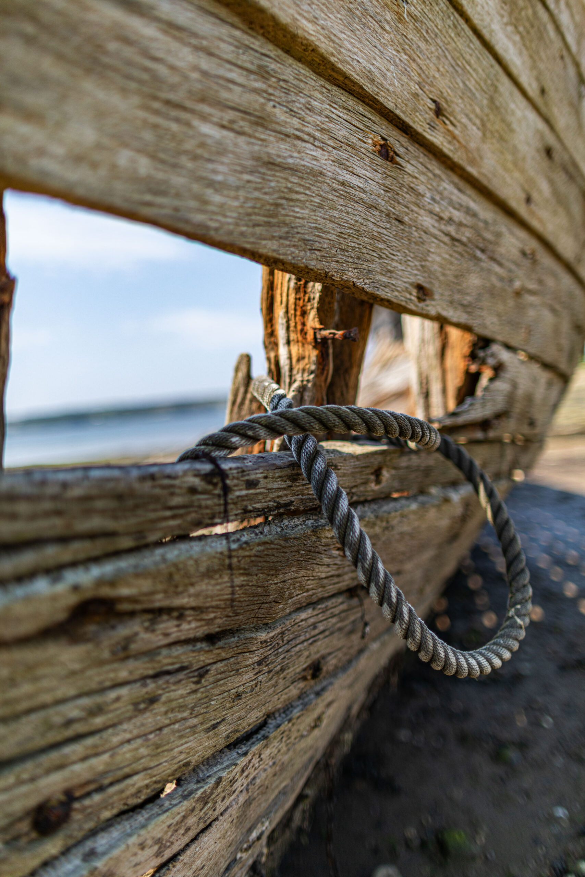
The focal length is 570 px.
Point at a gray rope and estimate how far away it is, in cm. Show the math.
Location: (351, 522)
Opposite edges: (253, 385), (516, 645)
Span in the image = sqrt((516 - 253)^2 + (645 - 385)^2) = 370 px
Actual span: about 30.0 cm
Distance from the camera = focal length * actual span / span in the image = 570 * 30.0 / 370 = 46.2 cm
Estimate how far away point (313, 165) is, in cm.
42.4
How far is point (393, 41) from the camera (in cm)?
47.7
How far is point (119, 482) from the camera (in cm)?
35.1
